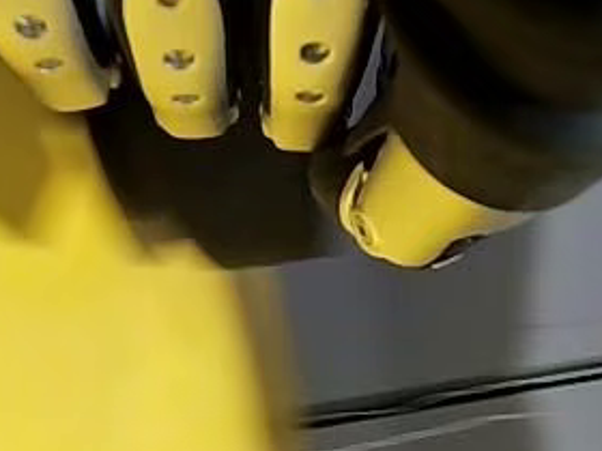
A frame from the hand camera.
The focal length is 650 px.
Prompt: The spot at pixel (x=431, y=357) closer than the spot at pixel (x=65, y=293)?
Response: no

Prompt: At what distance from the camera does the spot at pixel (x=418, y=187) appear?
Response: roughly 0.072m

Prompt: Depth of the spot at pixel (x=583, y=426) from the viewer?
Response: roughly 0.797m

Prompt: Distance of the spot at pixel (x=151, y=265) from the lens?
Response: roughly 0.177m

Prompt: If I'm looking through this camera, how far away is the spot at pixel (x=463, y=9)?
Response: roughly 0.051m

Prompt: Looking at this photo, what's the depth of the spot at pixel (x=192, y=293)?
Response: roughly 0.148m

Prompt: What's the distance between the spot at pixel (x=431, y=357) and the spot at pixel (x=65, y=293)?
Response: roughly 0.623m

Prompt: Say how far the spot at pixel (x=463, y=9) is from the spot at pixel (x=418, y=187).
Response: roughly 0.025m

